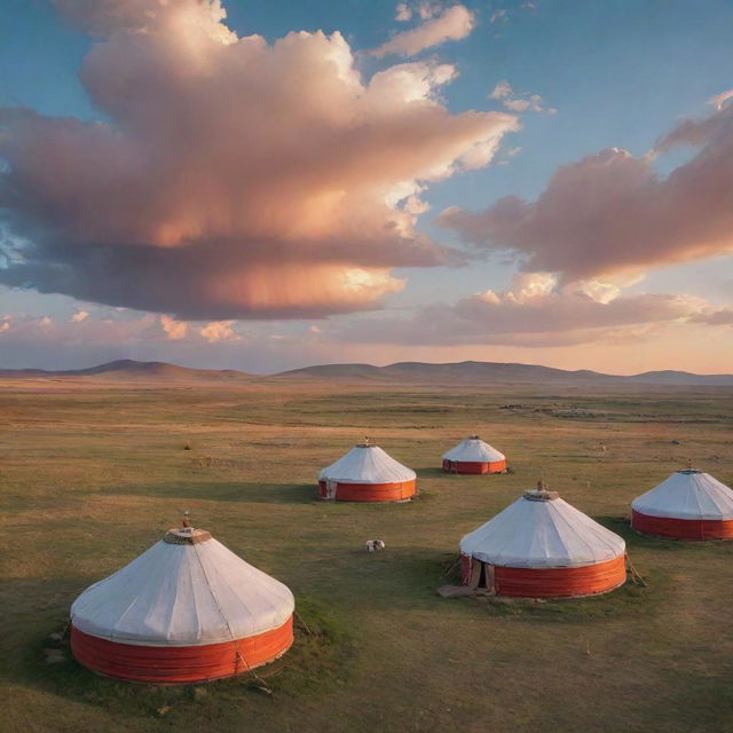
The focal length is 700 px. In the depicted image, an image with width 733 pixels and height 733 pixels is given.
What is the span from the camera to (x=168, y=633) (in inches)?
575

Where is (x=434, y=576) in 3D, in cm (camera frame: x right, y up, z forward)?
(217, -671, 2236)

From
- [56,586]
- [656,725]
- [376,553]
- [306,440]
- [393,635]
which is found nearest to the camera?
[656,725]

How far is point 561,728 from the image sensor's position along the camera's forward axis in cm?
1307

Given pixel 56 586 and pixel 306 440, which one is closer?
pixel 56 586

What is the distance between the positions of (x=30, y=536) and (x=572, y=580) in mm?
19871

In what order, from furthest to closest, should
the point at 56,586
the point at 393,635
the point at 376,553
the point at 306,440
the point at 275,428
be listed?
the point at 275,428 > the point at 306,440 > the point at 376,553 > the point at 56,586 > the point at 393,635

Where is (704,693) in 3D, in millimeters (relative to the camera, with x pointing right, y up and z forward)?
(6954, -6719, 14398)

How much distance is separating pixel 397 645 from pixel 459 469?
2775 cm

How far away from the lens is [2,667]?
50.5 feet

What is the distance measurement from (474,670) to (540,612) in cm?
440

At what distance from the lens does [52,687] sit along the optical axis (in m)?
14.5

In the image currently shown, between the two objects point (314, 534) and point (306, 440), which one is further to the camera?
point (306, 440)

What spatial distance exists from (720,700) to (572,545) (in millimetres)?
6734

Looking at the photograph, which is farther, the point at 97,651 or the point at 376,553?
the point at 376,553

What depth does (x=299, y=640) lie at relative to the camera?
664 inches

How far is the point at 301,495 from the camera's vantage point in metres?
36.4

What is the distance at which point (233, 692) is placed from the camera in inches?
566

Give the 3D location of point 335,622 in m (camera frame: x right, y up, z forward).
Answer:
(-0.82, -6.69, 18.31)

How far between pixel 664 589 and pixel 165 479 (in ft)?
92.7

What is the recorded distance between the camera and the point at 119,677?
582 inches

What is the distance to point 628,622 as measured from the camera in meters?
18.5

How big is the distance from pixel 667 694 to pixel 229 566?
991cm
